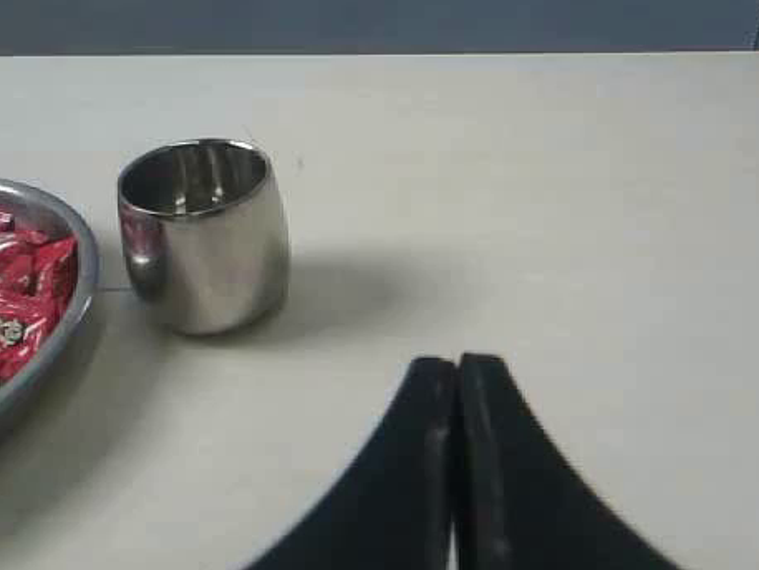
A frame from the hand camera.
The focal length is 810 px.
**How far do the fingertips need to slide left or right to match up with the cup at (204, 239)?**
left: 4.1 inches

**How far must I push the gripper forward so the fingertips line up with the cup at (204, 239)?**
approximately 8.5 inches

